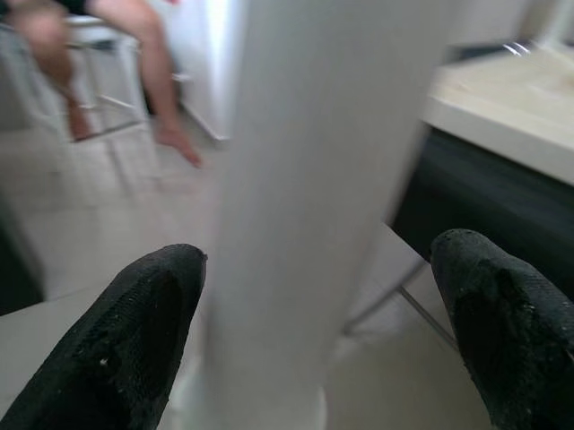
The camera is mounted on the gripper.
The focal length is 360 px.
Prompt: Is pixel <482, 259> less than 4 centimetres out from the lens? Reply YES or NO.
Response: NO.

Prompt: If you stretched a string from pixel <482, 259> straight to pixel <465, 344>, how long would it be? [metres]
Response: About 0.019 metres, straight-line.

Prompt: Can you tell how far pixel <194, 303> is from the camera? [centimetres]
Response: About 9.1 centimetres.

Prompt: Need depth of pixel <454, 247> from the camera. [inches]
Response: 3.6 inches.

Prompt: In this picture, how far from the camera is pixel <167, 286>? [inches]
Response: Maybe 3.0 inches.

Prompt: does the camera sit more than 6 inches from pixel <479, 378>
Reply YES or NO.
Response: NO.

